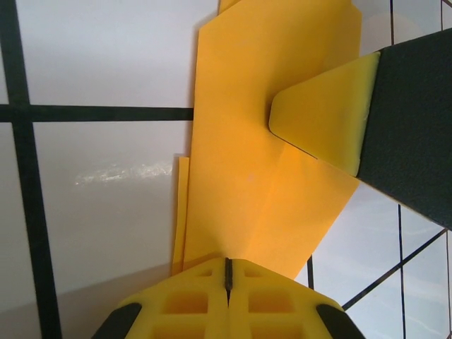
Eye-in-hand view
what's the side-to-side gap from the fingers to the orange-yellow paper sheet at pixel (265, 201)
0.014 m to the right

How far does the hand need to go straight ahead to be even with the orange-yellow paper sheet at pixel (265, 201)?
about 0.024 m

